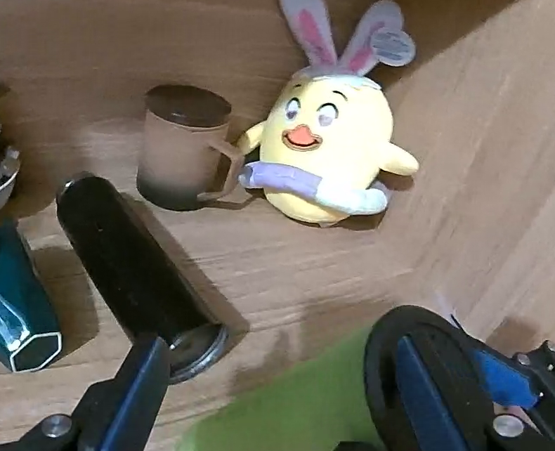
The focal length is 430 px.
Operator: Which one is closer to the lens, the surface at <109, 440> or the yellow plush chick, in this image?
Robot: The surface at <109, 440>
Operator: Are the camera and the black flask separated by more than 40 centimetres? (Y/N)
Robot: N
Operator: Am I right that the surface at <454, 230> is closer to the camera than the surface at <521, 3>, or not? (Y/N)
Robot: N
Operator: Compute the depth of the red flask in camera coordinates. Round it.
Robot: Red flask not visible
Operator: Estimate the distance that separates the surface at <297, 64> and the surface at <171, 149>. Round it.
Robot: ~21 centimetres
